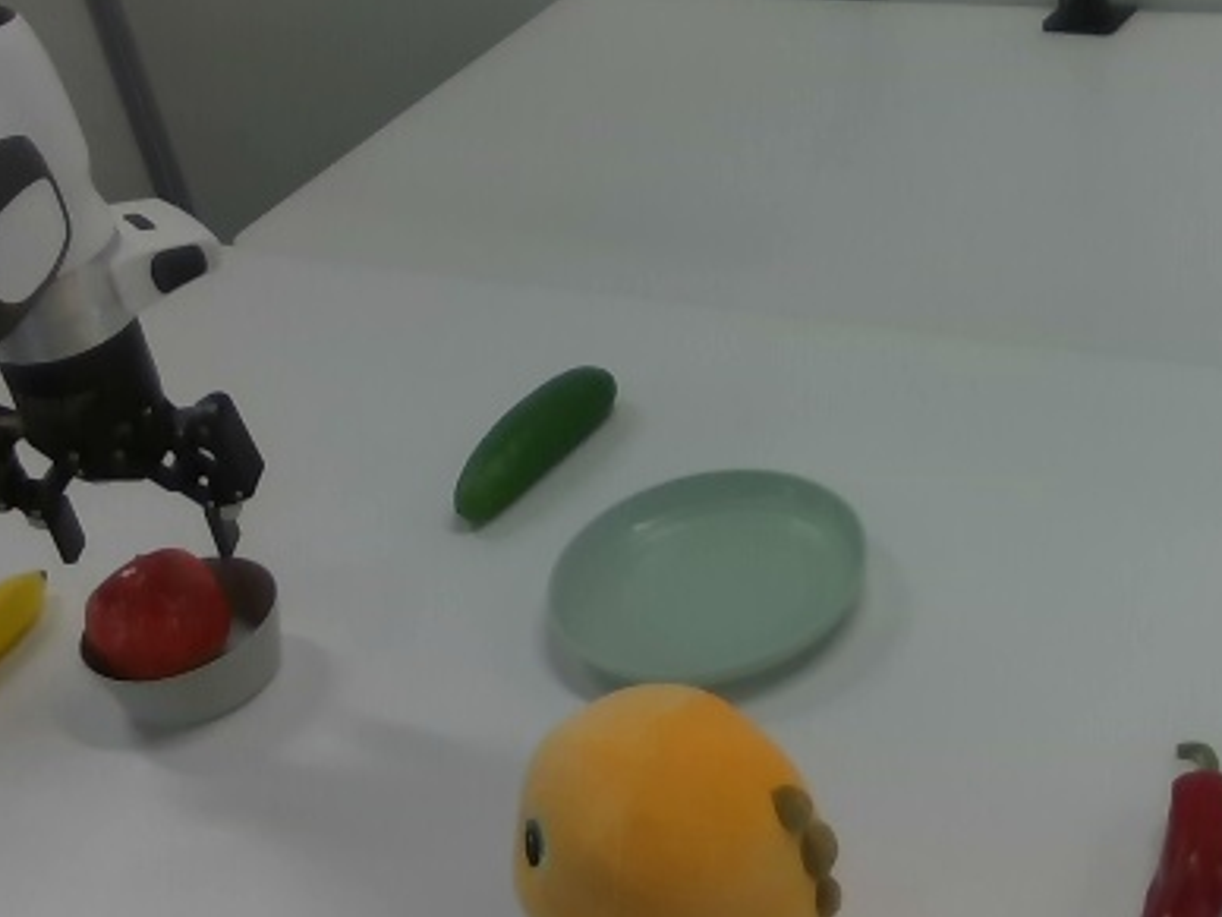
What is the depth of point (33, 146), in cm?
92.4
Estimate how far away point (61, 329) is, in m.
0.985
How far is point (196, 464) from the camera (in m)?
1.102
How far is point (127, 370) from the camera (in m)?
1.031
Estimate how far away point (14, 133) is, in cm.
91.4
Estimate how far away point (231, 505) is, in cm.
111.4
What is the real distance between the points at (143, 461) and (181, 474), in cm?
2.2
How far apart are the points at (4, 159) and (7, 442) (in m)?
0.239
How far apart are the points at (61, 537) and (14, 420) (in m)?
0.080
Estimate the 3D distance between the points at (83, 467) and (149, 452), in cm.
4.2
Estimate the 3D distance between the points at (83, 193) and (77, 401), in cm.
11.6
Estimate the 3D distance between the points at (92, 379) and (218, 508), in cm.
12.0
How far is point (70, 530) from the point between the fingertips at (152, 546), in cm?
4.7
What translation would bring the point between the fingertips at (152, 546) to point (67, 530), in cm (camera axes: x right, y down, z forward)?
-4.5, -1.0, -1.3
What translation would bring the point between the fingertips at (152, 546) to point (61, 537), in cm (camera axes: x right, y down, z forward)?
-4.7, -0.7, -1.9
